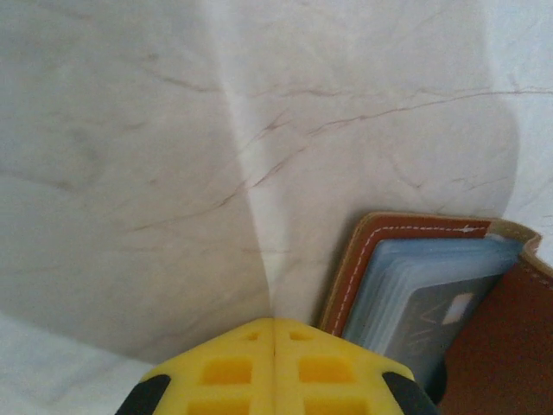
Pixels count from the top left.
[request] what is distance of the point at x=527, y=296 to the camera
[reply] Roughly 9.4 centimeters.
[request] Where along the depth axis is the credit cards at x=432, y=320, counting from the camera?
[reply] Roughly 9.6 centimeters.
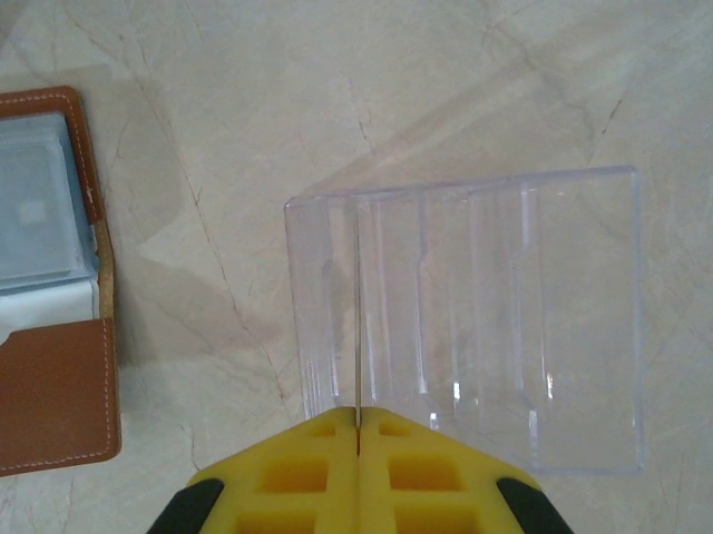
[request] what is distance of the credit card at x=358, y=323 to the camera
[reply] Roughly 20.1 centimeters.
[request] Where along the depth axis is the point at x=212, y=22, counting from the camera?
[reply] Roughly 18.7 centimeters.
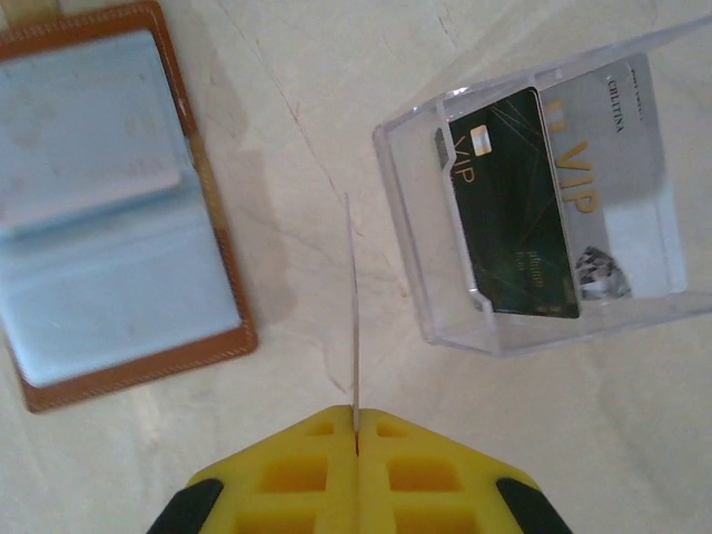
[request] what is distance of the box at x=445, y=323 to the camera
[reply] Roughly 21.3 centimeters.
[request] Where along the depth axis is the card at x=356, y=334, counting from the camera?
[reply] Roughly 20.9 centimeters.
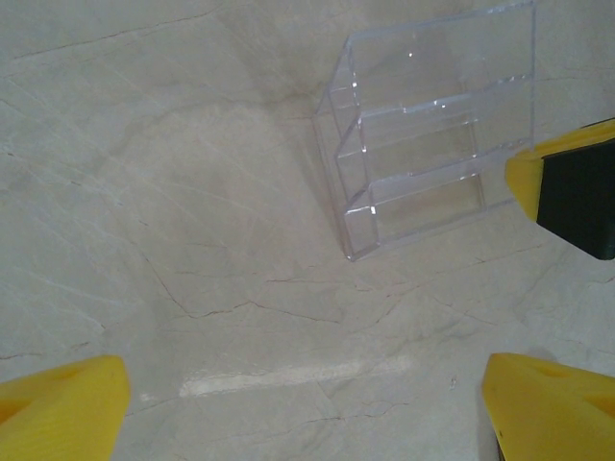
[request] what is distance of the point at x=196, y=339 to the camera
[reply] Roughly 22.3 centimeters.
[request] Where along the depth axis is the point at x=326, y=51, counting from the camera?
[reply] Roughly 22.3 centimeters.
